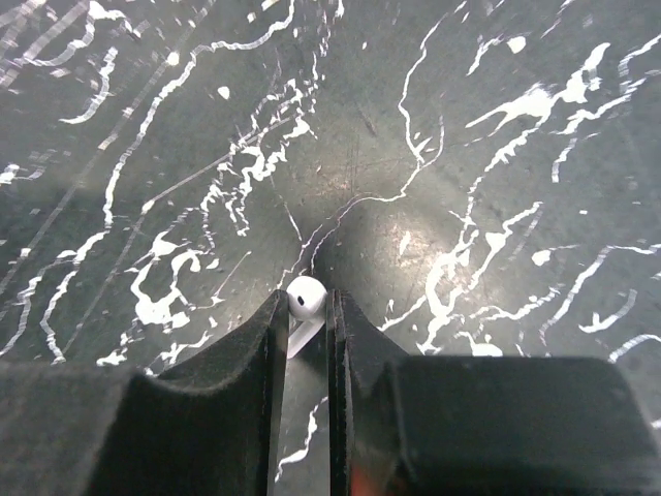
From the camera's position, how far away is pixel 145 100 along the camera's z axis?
7.03 inches

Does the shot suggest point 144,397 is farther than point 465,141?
No

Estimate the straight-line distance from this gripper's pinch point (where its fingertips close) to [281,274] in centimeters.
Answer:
3.6

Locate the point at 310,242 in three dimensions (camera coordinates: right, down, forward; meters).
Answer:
(-0.009, -0.004, 0.180)

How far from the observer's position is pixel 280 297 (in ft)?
0.438

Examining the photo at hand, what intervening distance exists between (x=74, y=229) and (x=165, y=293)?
0.051 meters

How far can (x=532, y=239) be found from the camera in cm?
17.5

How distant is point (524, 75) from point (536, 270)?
83 millimetres

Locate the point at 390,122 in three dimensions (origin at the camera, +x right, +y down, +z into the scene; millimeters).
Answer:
(26, -55, 174)

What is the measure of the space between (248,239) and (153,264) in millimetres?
46

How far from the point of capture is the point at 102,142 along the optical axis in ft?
0.594

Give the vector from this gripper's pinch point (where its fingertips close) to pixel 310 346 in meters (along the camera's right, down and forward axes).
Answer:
(-0.001, 0.026, 0.035)

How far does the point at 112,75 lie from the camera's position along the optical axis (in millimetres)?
178

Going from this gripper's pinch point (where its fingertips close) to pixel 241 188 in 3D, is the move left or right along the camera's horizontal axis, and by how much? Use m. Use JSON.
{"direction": "left", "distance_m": 0.032}

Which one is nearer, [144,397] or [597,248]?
[144,397]

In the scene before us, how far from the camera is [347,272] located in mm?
180

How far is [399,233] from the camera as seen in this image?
0.584 feet

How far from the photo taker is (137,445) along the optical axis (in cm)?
3.1

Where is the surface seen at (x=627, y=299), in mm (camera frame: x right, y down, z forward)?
(129, 21, 175)

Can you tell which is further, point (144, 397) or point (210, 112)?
point (210, 112)

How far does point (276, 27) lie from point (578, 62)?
0.422ft

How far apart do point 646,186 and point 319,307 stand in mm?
148

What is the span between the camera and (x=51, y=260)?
187 mm

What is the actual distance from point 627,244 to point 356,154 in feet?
0.404

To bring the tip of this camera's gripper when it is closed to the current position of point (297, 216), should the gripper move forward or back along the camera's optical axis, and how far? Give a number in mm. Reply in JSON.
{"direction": "forward", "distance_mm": 30}
